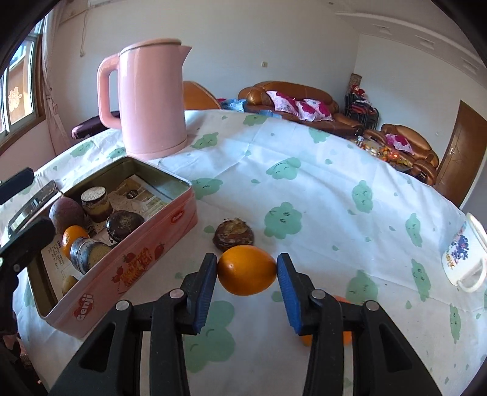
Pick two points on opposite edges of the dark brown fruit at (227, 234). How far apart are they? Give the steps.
Actual size ≈ 3.8 cm
Endpoints: (213, 238), (251, 229)
Apparent size = √((251 − 213)² + (238 − 229)²) = 39 px
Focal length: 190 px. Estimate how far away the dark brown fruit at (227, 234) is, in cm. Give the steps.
Distance from the camera = focal length × actual size ÷ apparent size = 190 × 3.8 ÷ 39 = 18.5 cm
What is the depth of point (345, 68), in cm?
274.9
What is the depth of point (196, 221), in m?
0.203
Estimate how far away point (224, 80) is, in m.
2.093
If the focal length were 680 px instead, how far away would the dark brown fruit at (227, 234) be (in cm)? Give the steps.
Distance from the camera = focal length × actual size ÷ apparent size = 680 × 3.8 ÷ 39 = 66.3 cm
